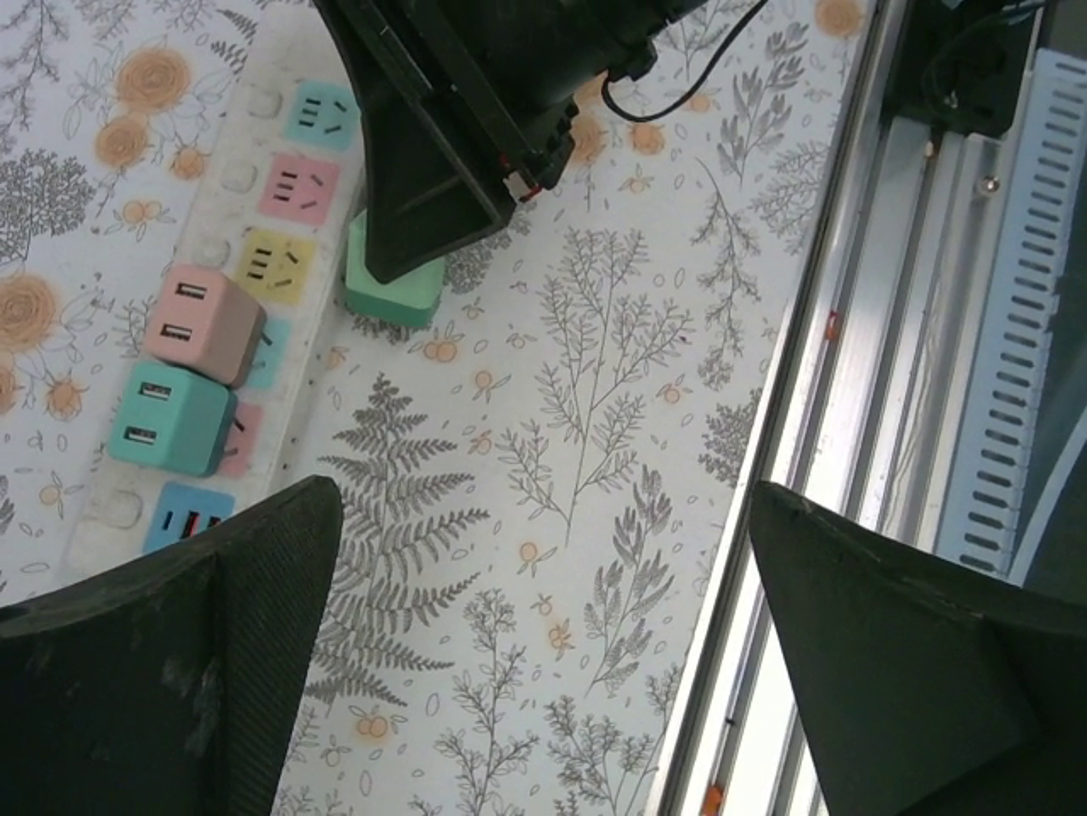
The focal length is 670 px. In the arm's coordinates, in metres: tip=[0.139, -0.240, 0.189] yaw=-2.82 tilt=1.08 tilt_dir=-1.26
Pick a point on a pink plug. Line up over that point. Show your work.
Pink plug: pixel (201, 325)
Spot straight below the gripper: (540, 525)
Offset right in the picture ≈ -0.136 m
Offset up in the picture ≈ 0.075 m
Picture right, in the arm's axes = (cos(yaw), sin(yaw)) = (cos(-2.82), sin(-2.82)) = (-0.949, -0.316)
Picture up, in the arm's axes = (-sin(yaw), cos(yaw)) = (0.316, -0.949)
Move = offset right * picture right + offset up * picture up = -0.136 * (-0.949, -0.316) + 0.075 * (0.316, -0.949) = (0.153, -0.028) m
Goal = tip + move = (0.139, -0.240) + (0.153, -0.028) = (0.292, -0.268) m
Distance to move = sqrt(0.153^2 + (-0.028)^2) = 0.156 m
Lined up already (within 0.02 m)? 0.156 >= 0.02, so no
